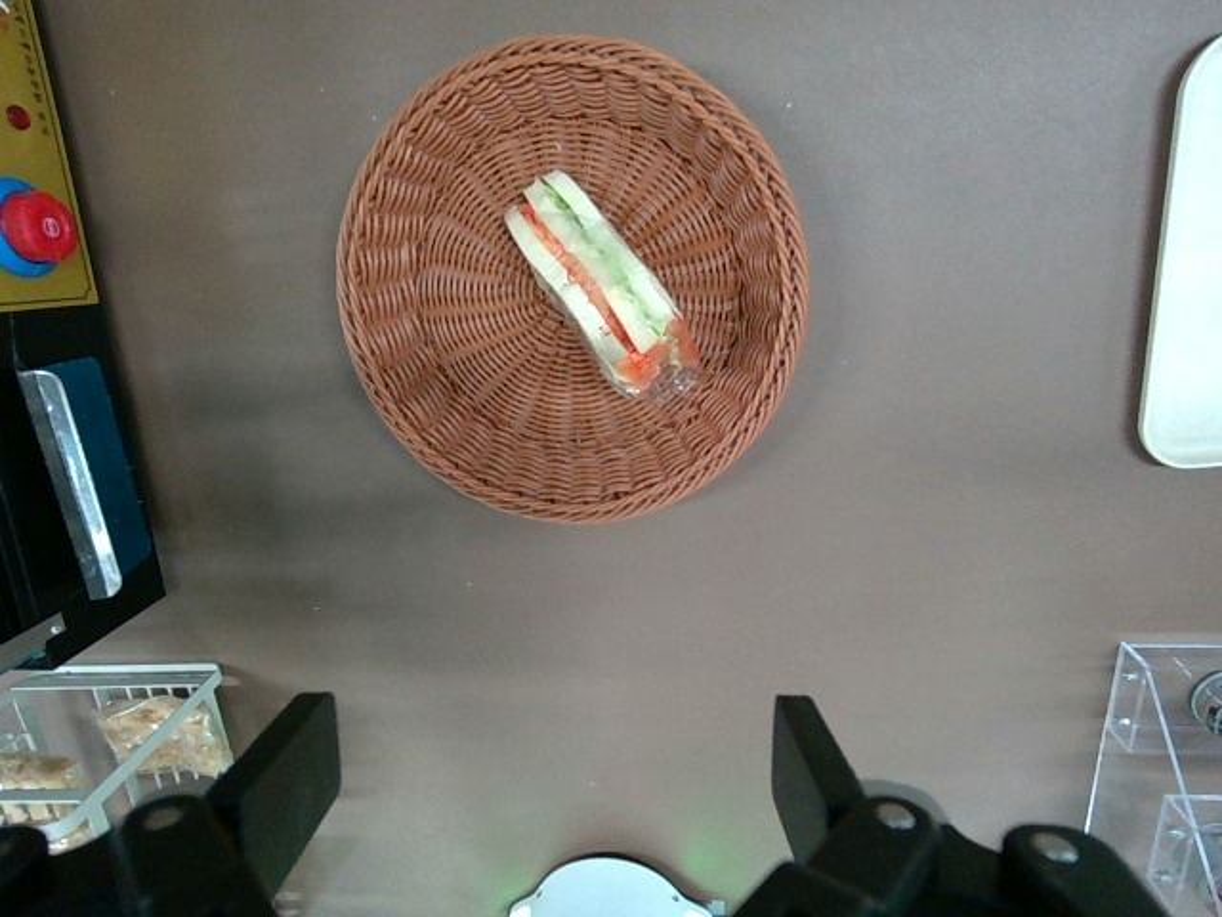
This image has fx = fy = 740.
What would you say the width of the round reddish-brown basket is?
29.3 cm
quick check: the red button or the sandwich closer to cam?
the sandwich
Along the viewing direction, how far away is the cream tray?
46.4 cm
